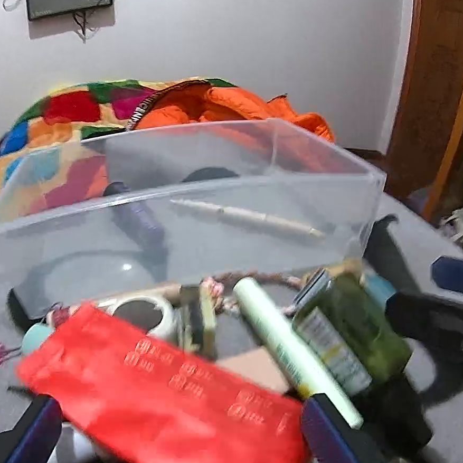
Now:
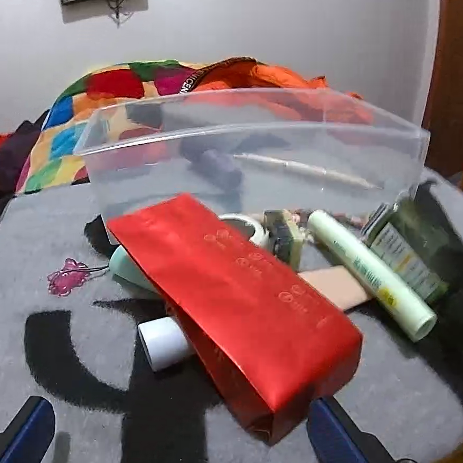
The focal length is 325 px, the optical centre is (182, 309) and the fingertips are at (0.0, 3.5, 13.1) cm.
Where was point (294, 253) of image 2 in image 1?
[206, 341]
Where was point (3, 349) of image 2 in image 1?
out of view
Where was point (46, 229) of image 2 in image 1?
out of view
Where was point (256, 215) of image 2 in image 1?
[170, 288]
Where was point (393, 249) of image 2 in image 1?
[320, 337]
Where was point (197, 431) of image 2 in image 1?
out of view
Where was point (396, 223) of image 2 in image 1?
[326, 305]
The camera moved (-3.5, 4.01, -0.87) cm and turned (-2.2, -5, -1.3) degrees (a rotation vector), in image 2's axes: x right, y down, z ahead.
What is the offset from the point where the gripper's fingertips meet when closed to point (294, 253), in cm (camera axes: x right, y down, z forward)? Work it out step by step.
Same point in image 1: (206, 341)
Lens distortion: small
Without the rotation = (206, 341) rotated by (2.2, 5, 1.3) degrees = (234, 330)
Shift in y = 330 − 253 = 77 px
Pixels from centre = 330 − 309 = 21 px
Depth = (focal length × move down − pixels from centre × move ahead) ÷ shift = (325 × 4.01 − 21 × (-0.87)) ÷ 77 = (1303.25 − (-18.27)) ÷ 77 = 1321.52 ÷ 77 = 17.2 cm
Right of the camera ≈ 6.2 cm
Down from the camera ≈ -3.1 cm
Offset = (right, down, depth) − fingertips = (6.2, -3.1, 17.2) − (0.0, 3.5, 13.1) = (6.2, -6.6, 4.1) cm
Between the fingers? no
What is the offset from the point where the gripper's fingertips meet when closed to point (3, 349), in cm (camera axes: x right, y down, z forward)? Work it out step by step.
Same point in image 1: out of view, so can't triangulate
Depth by eye ≈ 16.0 cm
Right of the camera ≈ -10.0 cm
Down from the camera ≈ 2.2 cm
Offset = (right, down, depth) − fingertips = (-10.0, 2.2, 16.0) − (0.0, 3.5, 13.1) = (-10.0, -1.3, 2.9) cm
Between the fingers? no
